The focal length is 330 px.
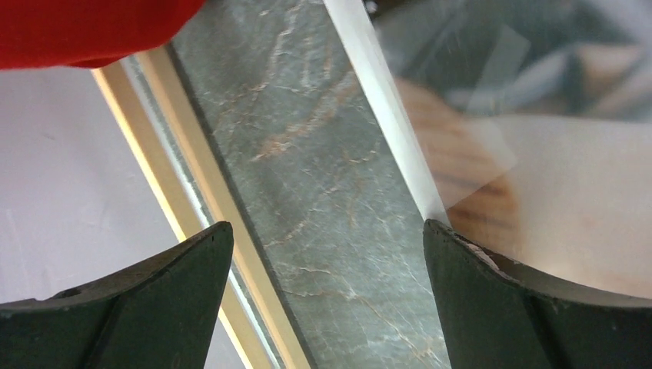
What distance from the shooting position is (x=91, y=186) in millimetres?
268

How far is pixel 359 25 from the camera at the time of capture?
0.426 ft

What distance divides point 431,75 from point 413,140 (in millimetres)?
27

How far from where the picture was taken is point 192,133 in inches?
8.18

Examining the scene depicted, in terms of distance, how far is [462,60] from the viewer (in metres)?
0.115

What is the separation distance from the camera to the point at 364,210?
0.557ft

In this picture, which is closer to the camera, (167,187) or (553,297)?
(553,297)

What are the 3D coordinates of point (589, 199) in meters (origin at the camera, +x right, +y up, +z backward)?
(0.086, -0.005, -0.110)

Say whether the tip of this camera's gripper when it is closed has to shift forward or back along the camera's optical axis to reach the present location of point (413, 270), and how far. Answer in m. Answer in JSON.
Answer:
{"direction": "forward", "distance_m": 0.019}

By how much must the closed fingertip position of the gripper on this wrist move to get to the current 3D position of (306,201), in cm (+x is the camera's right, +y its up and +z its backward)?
(-1.2, 0.9, -4.2)

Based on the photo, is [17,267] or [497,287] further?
[17,267]

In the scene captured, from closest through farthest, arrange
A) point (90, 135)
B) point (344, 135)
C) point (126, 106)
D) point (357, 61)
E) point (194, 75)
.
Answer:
point (357, 61) → point (344, 135) → point (126, 106) → point (194, 75) → point (90, 135)

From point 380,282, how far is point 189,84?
0.544 feet

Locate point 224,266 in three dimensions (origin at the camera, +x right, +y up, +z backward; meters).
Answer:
(-0.043, -0.033, -0.133)

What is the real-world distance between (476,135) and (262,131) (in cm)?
11.4

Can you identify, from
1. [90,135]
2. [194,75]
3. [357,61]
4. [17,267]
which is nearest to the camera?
[357,61]

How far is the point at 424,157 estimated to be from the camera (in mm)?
139

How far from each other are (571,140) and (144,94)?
205 millimetres

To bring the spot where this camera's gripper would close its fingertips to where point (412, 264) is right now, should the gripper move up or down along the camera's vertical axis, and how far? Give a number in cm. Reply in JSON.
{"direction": "down", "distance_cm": 2.1}

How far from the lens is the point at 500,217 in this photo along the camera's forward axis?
0.424ft

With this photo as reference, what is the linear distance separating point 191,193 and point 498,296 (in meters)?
0.181

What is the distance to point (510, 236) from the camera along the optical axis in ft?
0.428

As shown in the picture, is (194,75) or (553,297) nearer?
(553,297)

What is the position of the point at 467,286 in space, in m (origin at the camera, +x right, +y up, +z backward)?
(0.041, -0.031, -0.101)

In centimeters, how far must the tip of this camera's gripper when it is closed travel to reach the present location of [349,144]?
4.1

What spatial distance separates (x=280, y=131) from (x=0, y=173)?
208 millimetres

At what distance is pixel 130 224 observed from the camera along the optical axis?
0.289 m
